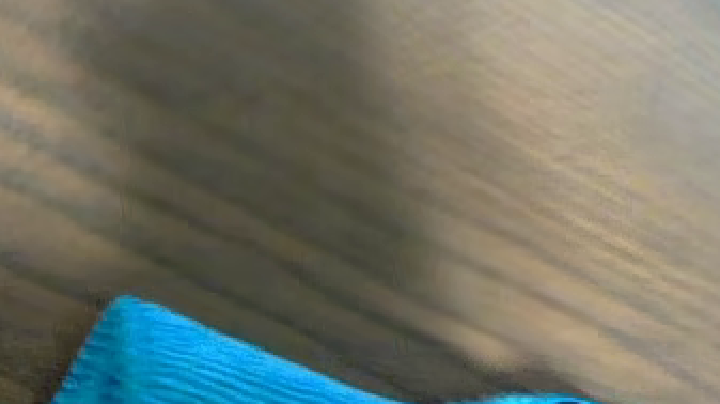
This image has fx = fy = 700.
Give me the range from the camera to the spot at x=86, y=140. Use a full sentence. The distance from the camera to the spot at x=86, y=140 is 0.142 m.
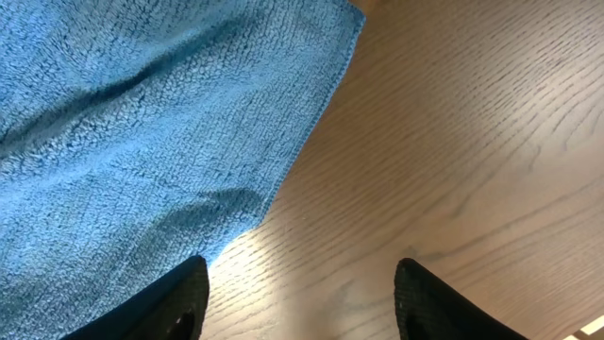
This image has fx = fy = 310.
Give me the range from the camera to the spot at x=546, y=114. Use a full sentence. The distance from the camera to the spot at x=546, y=114 is 0.242 m.
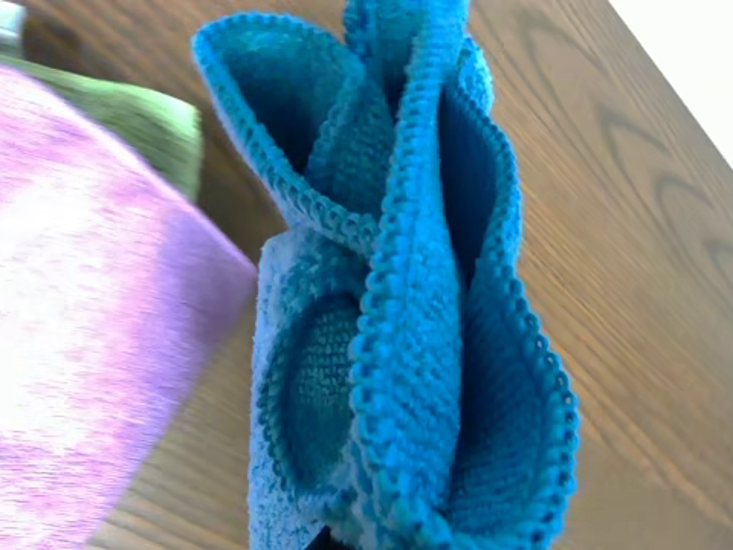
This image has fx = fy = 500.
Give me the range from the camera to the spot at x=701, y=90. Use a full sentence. The distance from the camera to the spot at x=701, y=90 is 0.463 m.
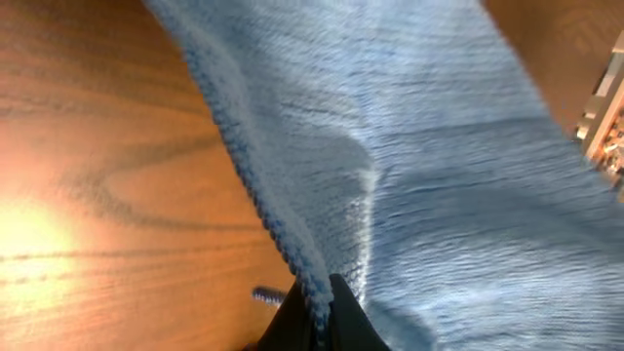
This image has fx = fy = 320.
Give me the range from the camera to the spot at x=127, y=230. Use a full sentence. The distance from the camera to the spot at x=127, y=230 is 0.177 m.
